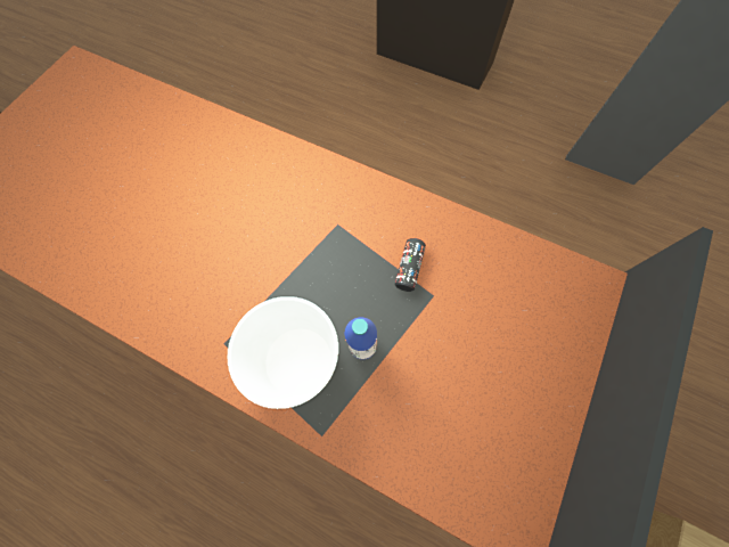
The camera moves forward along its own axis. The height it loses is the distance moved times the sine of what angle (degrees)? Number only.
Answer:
69
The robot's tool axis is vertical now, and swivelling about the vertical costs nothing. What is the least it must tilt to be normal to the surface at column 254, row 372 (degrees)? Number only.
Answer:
80
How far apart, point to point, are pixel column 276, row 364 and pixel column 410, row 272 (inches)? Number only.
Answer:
15.8
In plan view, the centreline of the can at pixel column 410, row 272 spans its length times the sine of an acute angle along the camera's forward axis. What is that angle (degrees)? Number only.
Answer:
74
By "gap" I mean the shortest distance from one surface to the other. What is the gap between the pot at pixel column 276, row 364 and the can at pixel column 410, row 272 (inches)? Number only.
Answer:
8.3
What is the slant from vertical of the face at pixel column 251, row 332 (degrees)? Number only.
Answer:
8
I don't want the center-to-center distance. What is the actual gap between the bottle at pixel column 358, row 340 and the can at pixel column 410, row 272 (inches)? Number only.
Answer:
5.3
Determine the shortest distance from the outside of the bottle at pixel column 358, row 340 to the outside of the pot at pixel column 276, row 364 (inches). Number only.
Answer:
0.7
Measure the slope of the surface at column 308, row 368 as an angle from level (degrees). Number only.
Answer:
0
